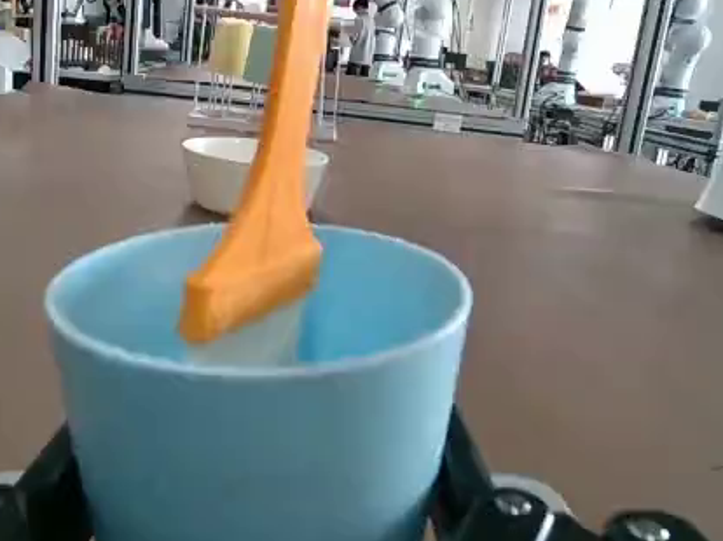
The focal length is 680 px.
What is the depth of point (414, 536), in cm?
11.6
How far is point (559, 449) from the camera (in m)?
0.25
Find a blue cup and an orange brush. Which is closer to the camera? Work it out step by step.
Blue cup: at (248, 489), depth ≈ 9.7 cm
Orange brush: at (264, 264), depth ≈ 12.4 cm
Depths: 9.7 < 12.4
Closer: blue cup
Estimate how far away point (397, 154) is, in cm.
96.3
